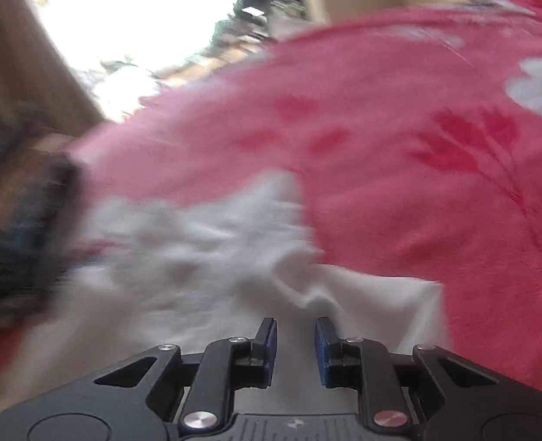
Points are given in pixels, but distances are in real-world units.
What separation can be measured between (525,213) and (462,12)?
504mm

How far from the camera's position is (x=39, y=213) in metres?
0.31

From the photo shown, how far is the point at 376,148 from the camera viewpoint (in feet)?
0.81

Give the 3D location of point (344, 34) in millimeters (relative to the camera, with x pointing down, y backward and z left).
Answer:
(-324, -485, -118)

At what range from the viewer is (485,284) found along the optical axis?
0.450 feet

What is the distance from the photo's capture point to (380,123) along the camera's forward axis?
268mm

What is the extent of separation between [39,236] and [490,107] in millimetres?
482

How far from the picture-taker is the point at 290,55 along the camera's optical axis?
48.5 centimetres

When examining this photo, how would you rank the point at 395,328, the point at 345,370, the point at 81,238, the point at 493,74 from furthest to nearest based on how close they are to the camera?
the point at 81,238 → the point at 493,74 → the point at 395,328 → the point at 345,370

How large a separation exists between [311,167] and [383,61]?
0.724ft

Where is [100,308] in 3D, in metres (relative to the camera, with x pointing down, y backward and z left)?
(0.061, -0.210, 0.128)

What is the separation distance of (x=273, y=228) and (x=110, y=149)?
17.16 inches

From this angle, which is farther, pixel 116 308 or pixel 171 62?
pixel 171 62

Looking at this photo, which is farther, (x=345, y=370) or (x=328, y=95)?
(x=328, y=95)

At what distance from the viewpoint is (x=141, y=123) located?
0.53 metres

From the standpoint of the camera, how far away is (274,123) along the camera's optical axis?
1.103 ft

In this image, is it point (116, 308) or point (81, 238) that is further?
point (81, 238)

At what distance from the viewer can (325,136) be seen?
0.28 meters

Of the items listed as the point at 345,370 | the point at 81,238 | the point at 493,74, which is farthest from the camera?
the point at 81,238

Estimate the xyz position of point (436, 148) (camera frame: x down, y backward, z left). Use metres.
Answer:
(-0.057, -0.221, -0.124)

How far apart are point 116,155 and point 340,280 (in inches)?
18.00

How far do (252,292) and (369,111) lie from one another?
21.5 centimetres

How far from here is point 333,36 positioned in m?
0.49
